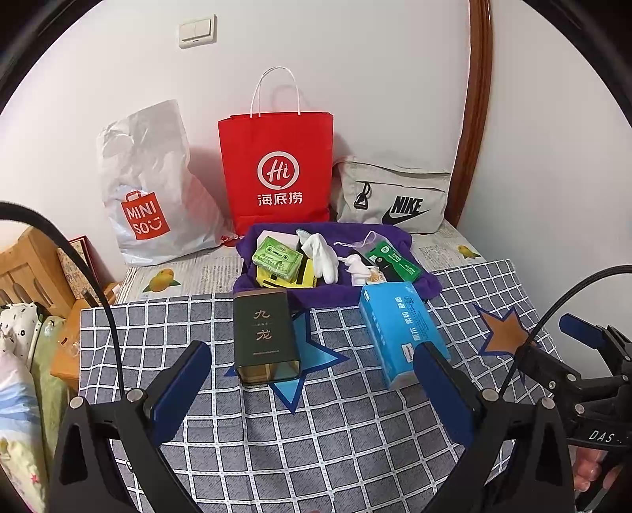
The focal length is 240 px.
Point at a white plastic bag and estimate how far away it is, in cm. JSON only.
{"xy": [163, 214], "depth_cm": 37.9}
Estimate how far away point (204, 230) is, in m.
0.47
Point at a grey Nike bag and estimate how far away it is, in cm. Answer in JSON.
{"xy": [407, 198], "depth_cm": 54.0}
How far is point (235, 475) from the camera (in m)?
0.20
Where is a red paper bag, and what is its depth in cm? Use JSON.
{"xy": [275, 155], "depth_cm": 44.1}
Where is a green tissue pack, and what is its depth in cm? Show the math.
Position in the image: (273, 255)
Edge pixels: (258, 248), (298, 270)
Size in pixels = √((298 − 258)² + (270 − 248)²) = 46 px
Real size ≈ 7.9 cm
Distance = focal length × real size / size in pixels = 240 × 7.9 / 46 = 41.2 cm
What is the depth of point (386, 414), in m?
0.27
